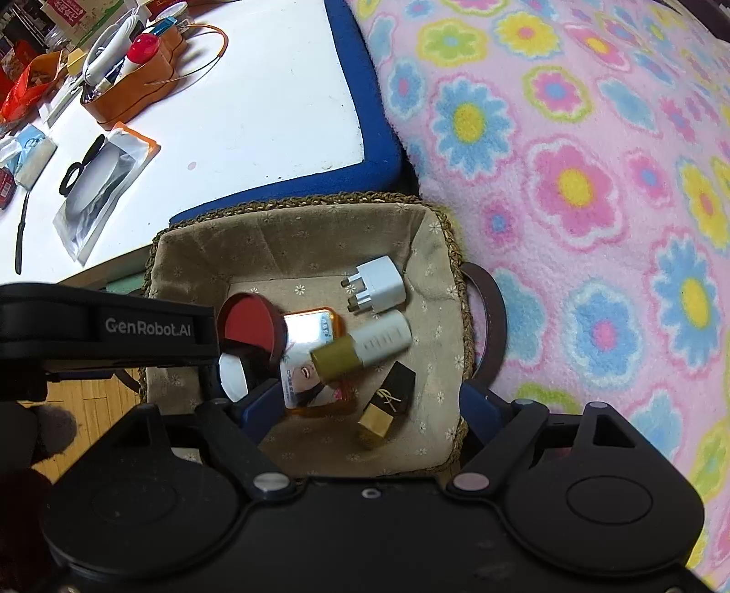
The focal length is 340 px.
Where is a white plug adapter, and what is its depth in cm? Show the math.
Position in the image: (376, 283)
Edges: (366, 262), (381, 312)
Size in the image = sqrt((381 - 366)^2 + (312 - 262)^2) = 52 px
Real size ≈ 4.2 cm
Distance from the camera = focal length * real size / size in the image = 340 * 4.2 / 52 = 27.5 cm
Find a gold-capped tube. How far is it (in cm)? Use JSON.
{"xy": [362, 344], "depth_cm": 26.4}
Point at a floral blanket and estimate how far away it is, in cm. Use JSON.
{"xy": [570, 159], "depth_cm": 16.6}
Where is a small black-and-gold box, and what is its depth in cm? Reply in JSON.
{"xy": [388, 403], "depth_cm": 24.4}
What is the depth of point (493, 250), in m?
0.196
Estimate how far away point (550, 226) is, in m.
0.171
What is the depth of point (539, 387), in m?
0.172
